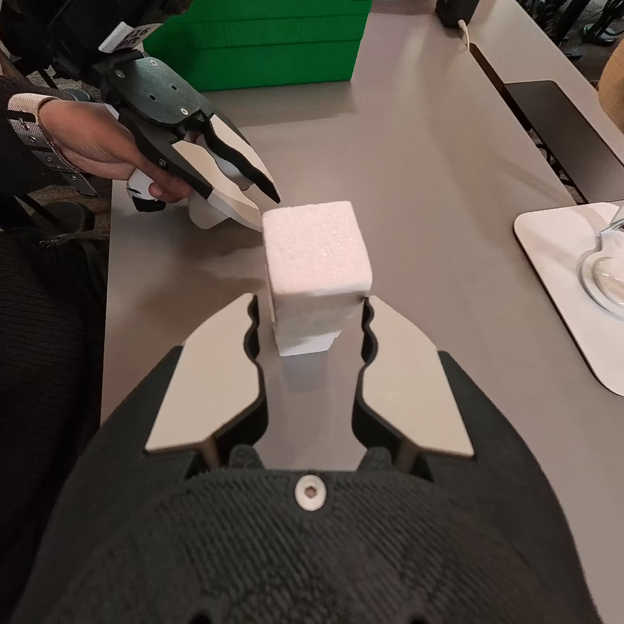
| distance from the green box located at (270, 44) to the white mat located at (547, 270) | 447mm |
| distance from the dark laptop located at (557, 111) to the grey table located at (439, 202) | 298mm |
| distance from the point at (444, 157) to the point at (218, 315) | 402mm |
| distance from the point at (459, 245) to the point at (81, 322) | 444mm |
| distance from the point at (344, 120) to the point at (157, 474) | 455mm |
| the white mat located at (547, 270) depth from viewpoint | 303mm |
| the green box located at (270, 44) camera depth | 343mm |
